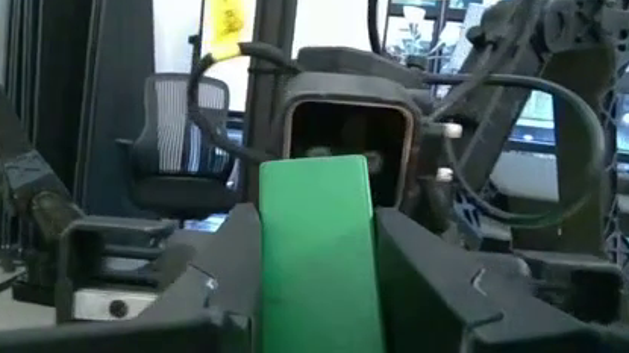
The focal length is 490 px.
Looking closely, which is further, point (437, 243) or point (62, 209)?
point (62, 209)

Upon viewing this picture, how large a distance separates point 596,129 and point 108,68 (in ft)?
7.839

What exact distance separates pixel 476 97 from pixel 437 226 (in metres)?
0.113

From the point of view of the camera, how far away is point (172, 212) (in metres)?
2.357

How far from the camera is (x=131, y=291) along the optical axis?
0.155 metres

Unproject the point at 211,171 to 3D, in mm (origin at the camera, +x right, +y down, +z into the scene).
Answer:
(-542, -27, 2580)

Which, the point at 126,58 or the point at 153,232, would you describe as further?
the point at 126,58

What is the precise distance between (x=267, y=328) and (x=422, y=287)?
0.083ft

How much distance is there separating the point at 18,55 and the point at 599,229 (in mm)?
2619

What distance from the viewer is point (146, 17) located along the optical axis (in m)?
2.721

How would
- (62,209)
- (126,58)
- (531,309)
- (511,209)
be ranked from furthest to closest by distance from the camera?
1. (126,58)
2. (511,209)
3. (62,209)
4. (531,309)

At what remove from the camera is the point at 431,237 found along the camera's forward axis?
3.62 inches

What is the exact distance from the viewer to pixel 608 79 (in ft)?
1.240

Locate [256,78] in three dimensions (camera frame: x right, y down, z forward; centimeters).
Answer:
(-5.9, -10.1, 49.6)

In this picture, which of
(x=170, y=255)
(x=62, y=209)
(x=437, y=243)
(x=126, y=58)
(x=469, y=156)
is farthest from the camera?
(x=126, y=58)

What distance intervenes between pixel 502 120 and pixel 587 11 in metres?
0.107

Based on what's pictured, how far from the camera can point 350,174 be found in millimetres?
105

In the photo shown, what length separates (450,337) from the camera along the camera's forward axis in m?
0.071

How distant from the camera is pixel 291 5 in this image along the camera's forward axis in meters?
0.486

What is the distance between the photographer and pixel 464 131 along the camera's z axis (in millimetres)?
326

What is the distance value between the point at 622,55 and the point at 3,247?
3.162 metres

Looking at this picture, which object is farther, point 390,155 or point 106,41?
point 106,41

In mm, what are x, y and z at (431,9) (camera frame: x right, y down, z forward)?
(768, -1101, 3219)
